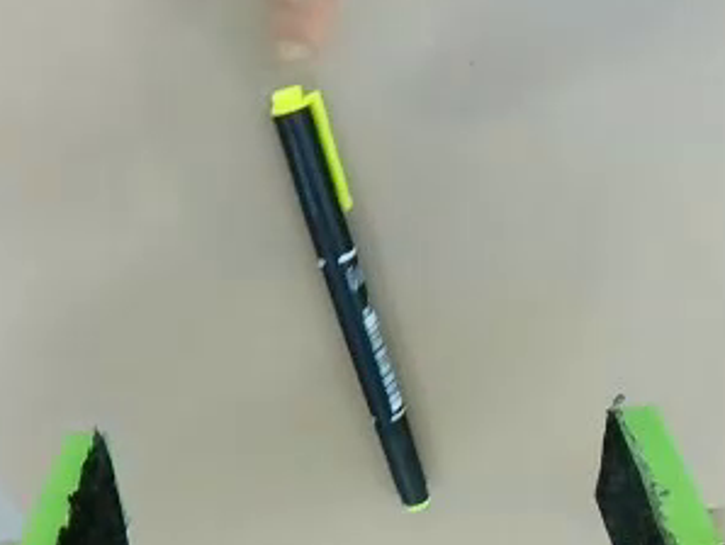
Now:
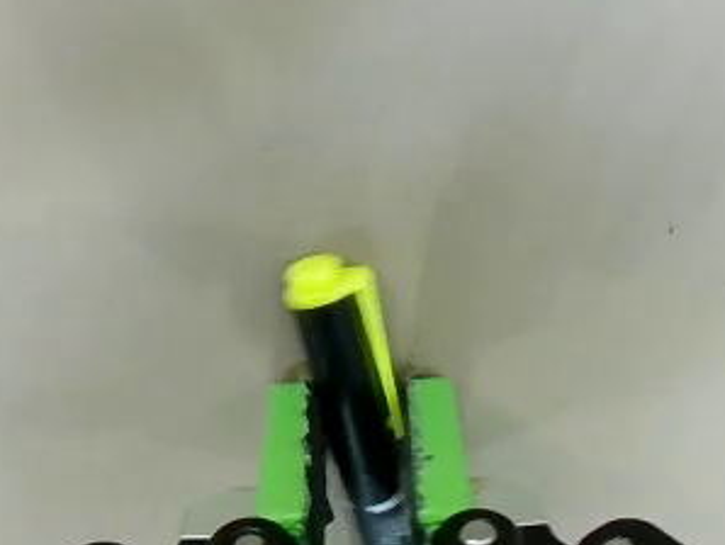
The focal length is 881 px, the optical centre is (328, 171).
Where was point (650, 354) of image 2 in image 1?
[476, 153]
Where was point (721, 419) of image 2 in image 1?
[540, 202]
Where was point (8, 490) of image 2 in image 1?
[54, 309]
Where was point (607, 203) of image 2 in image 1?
[426, 50]
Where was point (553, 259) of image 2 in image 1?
[398, 91]
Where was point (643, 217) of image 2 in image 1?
[452, 58]
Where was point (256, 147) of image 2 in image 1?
[206, 36]
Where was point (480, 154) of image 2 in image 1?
[341, 26]
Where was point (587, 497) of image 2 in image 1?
[455, 269]
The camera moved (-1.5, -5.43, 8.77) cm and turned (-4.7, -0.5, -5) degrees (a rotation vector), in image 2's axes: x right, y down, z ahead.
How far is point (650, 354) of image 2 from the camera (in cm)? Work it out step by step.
Same point in image 1: (476, 153)
Lens distortion: too large to triangulate
Estimated depth ≈ 15.2 cm
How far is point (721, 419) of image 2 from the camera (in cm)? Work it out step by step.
Same point in image 1: (540, 202)
Lens distortion: too large to triangulate
Estimated depth ≈ 15.6 cm
